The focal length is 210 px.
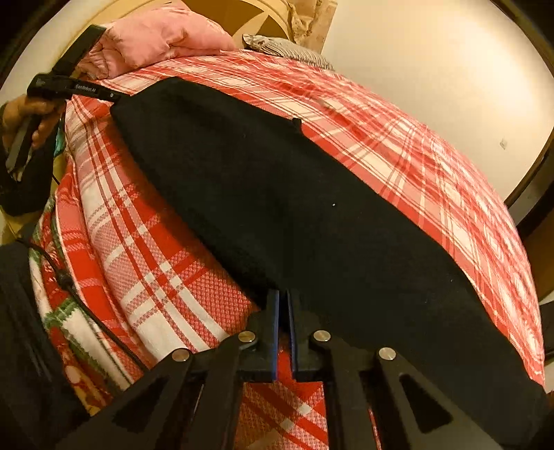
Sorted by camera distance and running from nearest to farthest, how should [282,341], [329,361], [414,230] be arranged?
[329,361], [282,341], [414,230]

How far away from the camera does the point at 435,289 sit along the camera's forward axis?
0.142 meters

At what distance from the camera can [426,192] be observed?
0.886 feet

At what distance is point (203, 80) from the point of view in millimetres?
323

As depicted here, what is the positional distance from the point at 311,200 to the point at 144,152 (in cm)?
16.3

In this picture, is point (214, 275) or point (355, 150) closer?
point (214, 275)

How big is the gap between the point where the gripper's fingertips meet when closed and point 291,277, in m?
0.014

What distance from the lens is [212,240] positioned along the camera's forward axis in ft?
0.441

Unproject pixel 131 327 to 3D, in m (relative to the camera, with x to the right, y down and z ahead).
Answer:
(-0.099, 0.059, 0.107)

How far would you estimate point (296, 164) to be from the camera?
180 mm

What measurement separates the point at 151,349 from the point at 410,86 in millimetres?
2422

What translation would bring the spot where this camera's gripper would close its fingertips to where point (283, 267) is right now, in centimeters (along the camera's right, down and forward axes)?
(0.2, -1.8, 0.3)

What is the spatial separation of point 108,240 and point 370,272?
0.667 feet

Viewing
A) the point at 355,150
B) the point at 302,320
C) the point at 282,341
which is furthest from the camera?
the point at 355,150

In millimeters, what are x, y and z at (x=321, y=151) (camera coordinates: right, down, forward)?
(43, -88, 201)

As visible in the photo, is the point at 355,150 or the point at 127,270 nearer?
the point at 127,270

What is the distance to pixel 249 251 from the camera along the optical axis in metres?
0.133

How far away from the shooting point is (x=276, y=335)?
0.083 metres

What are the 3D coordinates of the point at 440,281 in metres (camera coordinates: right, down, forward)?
(0.145, 0.039, 0.148)

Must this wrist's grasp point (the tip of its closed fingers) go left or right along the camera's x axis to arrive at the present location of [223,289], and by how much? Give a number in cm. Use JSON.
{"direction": "left", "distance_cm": 3.5}

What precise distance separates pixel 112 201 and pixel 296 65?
975 mm

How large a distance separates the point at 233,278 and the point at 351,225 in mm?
96

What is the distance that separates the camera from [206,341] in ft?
0.351

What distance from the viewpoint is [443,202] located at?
0.274 meters

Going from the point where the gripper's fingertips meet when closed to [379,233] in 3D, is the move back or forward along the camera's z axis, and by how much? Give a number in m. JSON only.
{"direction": "forward", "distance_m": 0.030}

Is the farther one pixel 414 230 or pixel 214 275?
pixel 414 230

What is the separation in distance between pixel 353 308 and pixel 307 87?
0.545 m
